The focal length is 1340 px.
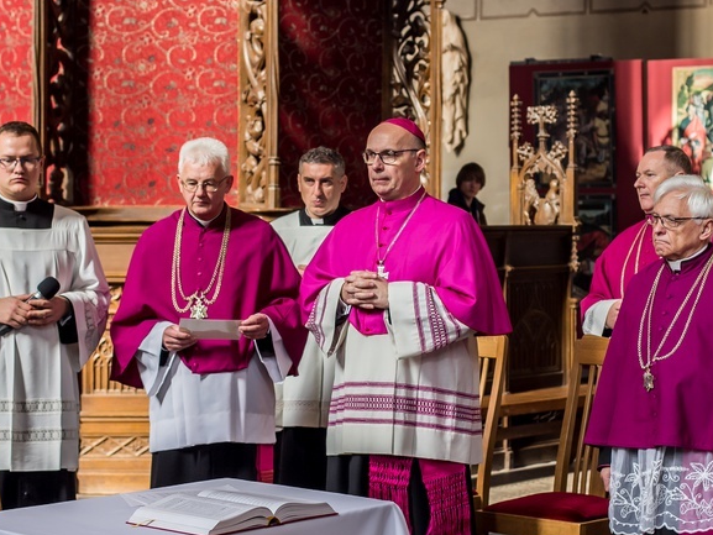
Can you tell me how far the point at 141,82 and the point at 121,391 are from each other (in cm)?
160

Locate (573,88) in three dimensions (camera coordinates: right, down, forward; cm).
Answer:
(205, -169, 1263)

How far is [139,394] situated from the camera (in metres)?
6.92

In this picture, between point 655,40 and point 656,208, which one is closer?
point 656,208

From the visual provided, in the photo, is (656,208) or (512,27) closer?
(656,208)

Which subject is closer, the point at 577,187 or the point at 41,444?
the point at 41,444

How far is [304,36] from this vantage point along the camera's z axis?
22.9ft

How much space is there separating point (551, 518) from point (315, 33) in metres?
3.38

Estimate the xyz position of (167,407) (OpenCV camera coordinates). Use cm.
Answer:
(-64, 47, 455)

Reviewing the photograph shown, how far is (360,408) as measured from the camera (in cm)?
438

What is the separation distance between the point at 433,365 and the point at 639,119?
8727 millimetres

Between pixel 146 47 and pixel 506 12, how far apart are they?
744cm

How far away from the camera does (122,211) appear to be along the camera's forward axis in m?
6.92

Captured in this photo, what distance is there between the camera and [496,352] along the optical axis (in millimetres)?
4876

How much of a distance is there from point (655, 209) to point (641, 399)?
1.87ft

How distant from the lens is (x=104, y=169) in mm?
6936

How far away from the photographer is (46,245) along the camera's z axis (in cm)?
499

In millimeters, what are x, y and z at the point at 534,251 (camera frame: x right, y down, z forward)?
(1201, -108, 9050)

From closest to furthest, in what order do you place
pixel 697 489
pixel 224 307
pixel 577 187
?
1. pixel 697 489
2. pixel 224 307
3. pixel 577 187

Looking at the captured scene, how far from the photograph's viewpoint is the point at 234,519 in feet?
9.92

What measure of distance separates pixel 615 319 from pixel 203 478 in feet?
4.94

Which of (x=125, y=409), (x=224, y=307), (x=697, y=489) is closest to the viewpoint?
(x=697, y=489)

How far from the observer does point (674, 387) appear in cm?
394
